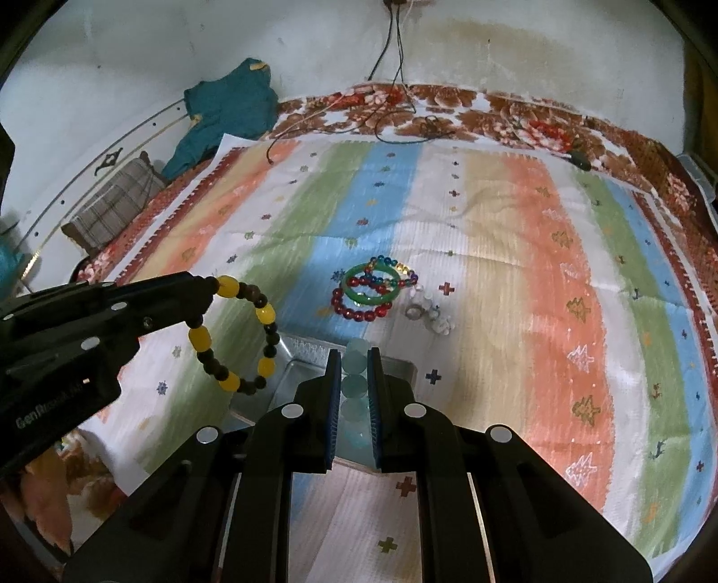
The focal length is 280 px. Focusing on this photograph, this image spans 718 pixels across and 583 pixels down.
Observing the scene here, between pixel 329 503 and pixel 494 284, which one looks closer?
pixel 329 503

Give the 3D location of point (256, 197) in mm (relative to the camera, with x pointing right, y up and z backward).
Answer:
(-217, 205, -540)

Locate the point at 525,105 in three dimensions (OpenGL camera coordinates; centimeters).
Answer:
(54.1, 61.1, -61.5)

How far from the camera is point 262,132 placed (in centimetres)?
79.2

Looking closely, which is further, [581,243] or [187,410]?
[581,243]

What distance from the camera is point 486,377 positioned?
0.845 ft

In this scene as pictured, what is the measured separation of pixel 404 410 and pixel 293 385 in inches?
8.75

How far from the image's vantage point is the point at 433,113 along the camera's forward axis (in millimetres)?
692

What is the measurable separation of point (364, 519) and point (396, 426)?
189 millimetres

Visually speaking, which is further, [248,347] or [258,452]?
[248,347]

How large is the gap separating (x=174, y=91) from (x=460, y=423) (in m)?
1.451

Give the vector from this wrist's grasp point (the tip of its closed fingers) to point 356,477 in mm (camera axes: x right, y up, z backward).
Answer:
(-3, -132, -84)

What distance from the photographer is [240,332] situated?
0.331 metres

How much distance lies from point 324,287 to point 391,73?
877 millimetres

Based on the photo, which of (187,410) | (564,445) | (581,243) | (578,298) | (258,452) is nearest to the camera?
(258,452)

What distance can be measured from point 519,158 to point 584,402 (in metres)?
0.563

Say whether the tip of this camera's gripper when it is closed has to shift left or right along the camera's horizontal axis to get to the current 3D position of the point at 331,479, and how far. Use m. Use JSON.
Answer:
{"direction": "left", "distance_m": 0.026}

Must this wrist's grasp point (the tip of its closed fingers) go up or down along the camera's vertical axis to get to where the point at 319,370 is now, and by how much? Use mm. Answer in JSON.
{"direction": "down", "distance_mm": 46}

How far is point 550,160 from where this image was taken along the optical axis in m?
0.514

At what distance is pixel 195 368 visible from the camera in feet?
0.993

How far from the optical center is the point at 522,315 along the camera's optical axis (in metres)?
0.294

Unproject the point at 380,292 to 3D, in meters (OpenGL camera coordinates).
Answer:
(0.028, 0.001, -0.345)

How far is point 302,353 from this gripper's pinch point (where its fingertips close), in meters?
0.161

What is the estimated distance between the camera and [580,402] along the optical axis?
0.213 m

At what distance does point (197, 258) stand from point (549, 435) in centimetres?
58.3

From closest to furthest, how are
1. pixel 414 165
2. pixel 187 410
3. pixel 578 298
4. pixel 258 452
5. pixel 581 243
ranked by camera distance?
1. pixel 258 452
2. pixel 187 410
3. pixel 578 298
4. pixel 581 243
5. pixel 414 165

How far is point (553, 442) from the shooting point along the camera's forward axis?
197 mm
